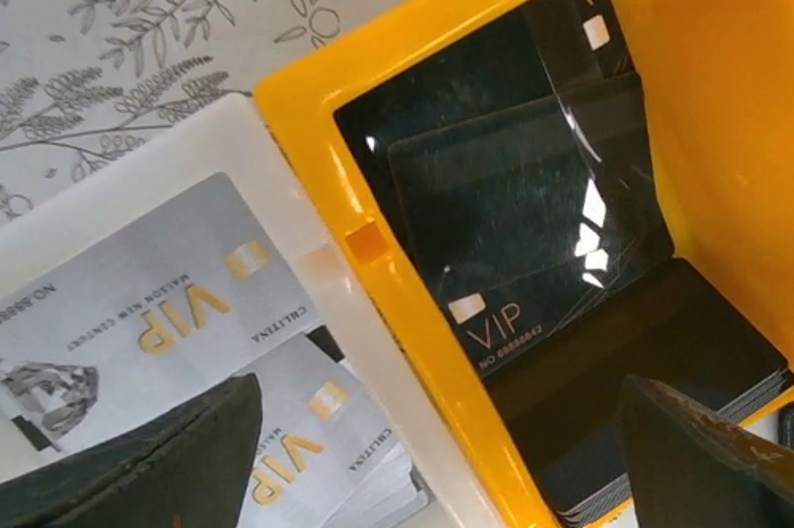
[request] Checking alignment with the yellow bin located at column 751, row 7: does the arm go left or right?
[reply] Right.
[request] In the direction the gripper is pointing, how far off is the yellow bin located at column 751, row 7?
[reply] 7.4 cm.
